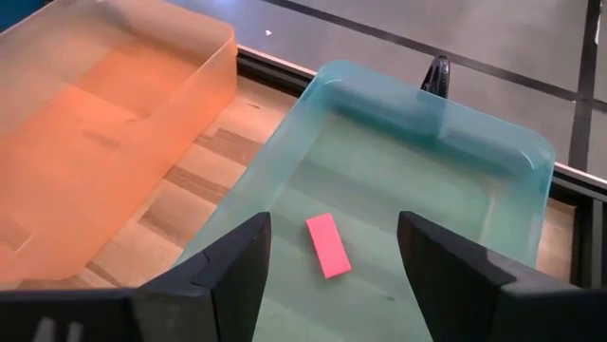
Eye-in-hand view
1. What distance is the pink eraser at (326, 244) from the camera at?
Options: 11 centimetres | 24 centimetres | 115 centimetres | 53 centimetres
24 centimetres
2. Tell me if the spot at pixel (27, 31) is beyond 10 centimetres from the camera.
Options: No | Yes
Yes
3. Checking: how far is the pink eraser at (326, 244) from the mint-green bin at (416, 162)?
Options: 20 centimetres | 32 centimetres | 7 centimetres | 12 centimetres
12 centimetres
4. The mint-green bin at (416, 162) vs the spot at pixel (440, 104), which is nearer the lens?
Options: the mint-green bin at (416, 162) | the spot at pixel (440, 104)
the spot at pixel (440, 104)
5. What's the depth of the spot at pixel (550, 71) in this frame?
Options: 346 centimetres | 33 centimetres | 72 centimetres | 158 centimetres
158 centimetres
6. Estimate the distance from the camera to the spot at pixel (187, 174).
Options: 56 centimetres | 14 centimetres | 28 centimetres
28 centimetres
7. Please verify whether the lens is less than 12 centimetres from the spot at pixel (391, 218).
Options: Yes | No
No
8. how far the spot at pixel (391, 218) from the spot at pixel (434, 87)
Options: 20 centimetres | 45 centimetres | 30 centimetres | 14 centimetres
14 centimetres
